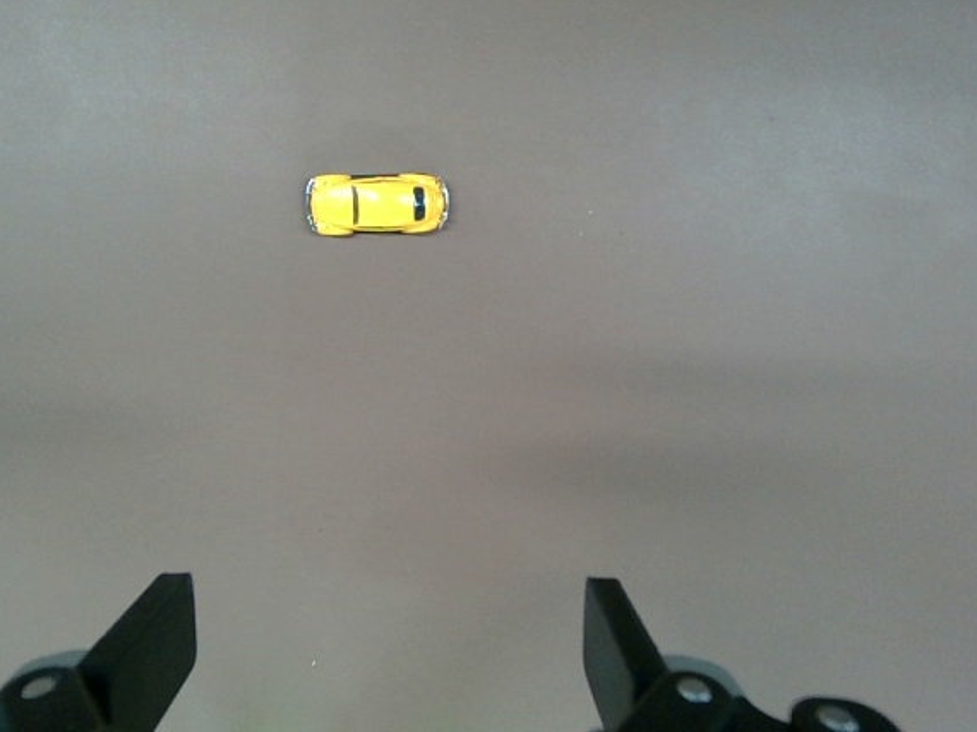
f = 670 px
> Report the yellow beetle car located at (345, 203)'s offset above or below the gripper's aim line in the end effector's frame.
up 13.3 cm
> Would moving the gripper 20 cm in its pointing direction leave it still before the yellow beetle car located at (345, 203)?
yes
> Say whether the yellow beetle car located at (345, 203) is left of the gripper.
yes
